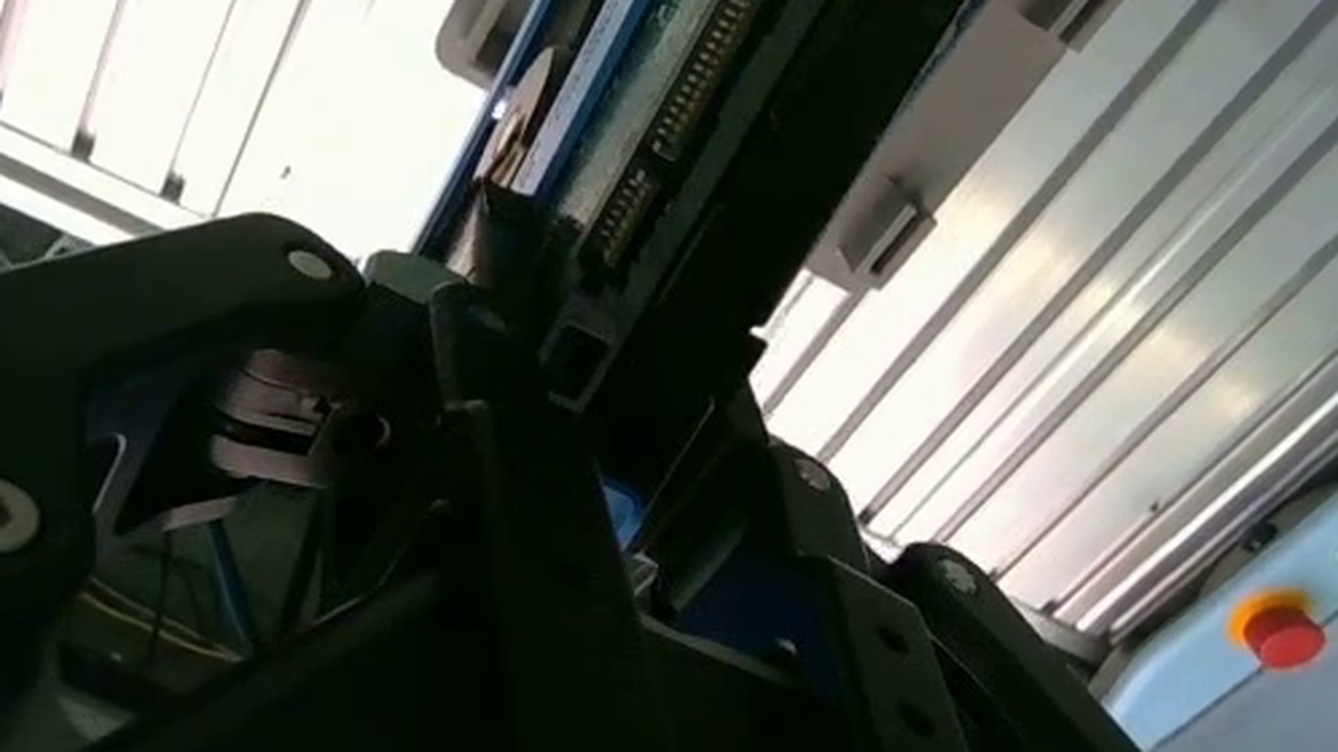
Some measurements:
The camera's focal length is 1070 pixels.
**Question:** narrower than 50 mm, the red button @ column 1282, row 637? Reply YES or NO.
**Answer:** YES

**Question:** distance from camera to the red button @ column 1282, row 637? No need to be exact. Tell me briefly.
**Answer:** The camera sees the red button @ column 1282, row 637 at a depth of 48 cm.

